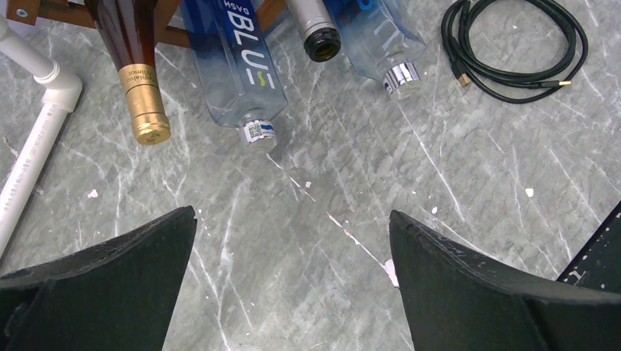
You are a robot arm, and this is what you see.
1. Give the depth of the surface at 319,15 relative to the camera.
Looks like 259 millimeters.
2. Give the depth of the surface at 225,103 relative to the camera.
Looks like 317 millimeters.
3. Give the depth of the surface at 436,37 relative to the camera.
Looks like 434 millimeters.
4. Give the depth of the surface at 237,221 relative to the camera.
Looks like 380 millimeters.
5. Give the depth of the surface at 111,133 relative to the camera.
Looks like 420 millimeters.
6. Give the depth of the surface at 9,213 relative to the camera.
Looks like 374 millimeters.
